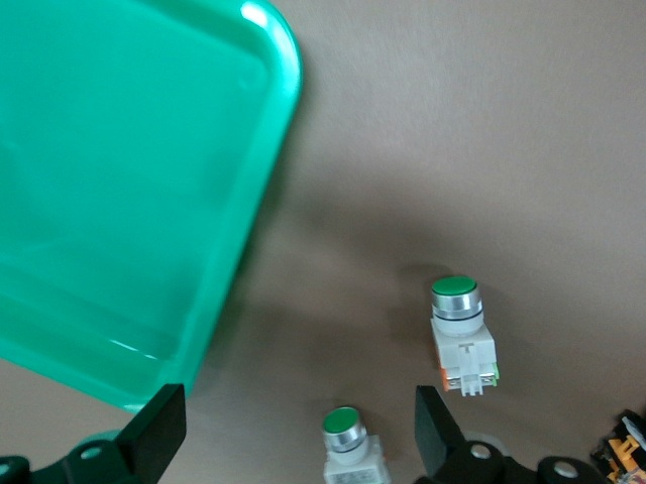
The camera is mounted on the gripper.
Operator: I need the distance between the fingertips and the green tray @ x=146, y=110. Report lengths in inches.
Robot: 7.3
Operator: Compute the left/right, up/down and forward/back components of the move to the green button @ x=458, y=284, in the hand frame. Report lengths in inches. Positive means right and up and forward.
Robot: [+3.4, +1.3, +2.6]
